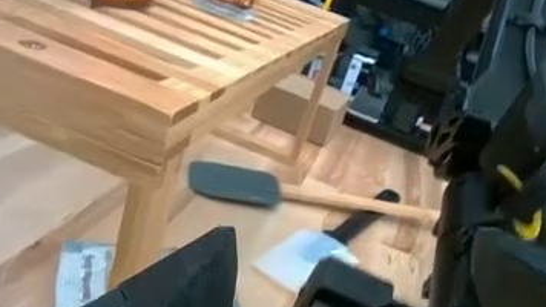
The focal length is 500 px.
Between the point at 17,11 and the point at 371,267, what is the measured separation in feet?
1.06

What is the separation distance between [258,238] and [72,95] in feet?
0.88

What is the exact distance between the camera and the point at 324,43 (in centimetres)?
38.6

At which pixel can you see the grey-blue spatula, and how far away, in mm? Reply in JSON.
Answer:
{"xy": [236, 183], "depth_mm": 464}

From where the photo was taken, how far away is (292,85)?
2.093 feet

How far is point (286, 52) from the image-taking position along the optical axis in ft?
0.88

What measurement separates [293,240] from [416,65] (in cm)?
38.8

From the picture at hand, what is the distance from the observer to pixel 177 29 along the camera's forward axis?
0.785ft

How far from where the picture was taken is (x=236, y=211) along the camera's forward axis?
43.2cm

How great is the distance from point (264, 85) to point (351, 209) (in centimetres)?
27.4

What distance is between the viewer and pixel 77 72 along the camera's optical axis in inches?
6.06

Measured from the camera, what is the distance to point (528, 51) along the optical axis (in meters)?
0.34

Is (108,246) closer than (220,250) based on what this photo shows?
No

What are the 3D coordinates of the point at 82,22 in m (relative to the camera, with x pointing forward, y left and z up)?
(0.202, 0.075, 0.052)

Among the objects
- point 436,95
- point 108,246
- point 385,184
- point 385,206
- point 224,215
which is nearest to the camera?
point 108,246

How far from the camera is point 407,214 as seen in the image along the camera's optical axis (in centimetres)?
50.6

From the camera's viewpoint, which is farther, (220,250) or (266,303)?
(266,303)

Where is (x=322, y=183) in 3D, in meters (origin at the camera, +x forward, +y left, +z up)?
(0.533, -0.054, -0.032)
